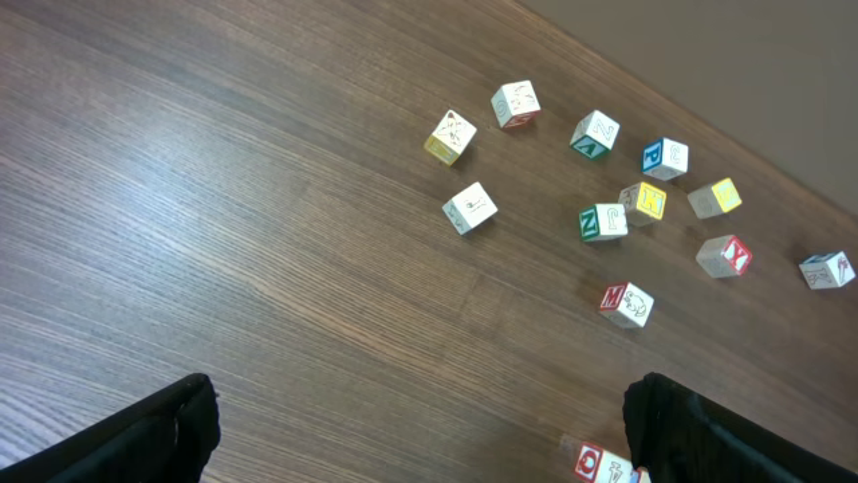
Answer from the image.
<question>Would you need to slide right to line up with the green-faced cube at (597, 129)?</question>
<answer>Yes.</answer>
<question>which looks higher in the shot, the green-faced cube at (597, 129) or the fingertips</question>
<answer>The green-faced cube at (597, 129).</answer>
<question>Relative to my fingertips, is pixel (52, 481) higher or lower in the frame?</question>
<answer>Lower.</answer>
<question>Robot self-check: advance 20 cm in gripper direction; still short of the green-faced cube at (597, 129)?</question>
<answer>Yes.</answer>
